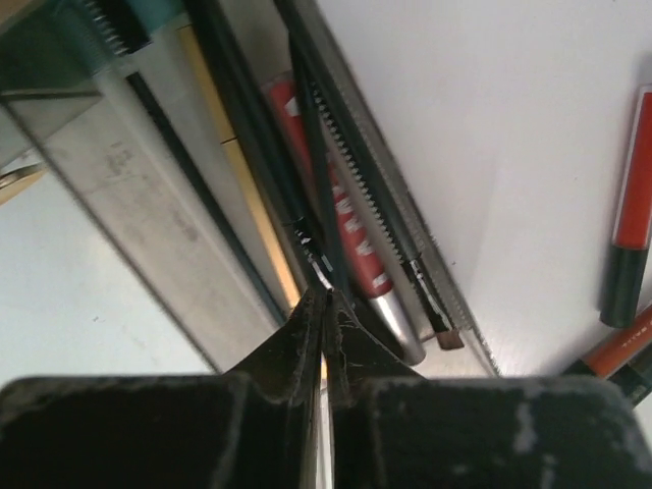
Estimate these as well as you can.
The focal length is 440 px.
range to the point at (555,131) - 7 inches.
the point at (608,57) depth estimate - 7 inches.
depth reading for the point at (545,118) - 7 inches.
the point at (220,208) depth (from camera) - 7 inches.
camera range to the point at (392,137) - 7 inches.
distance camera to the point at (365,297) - 7 inches.
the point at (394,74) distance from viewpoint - 7 inches.
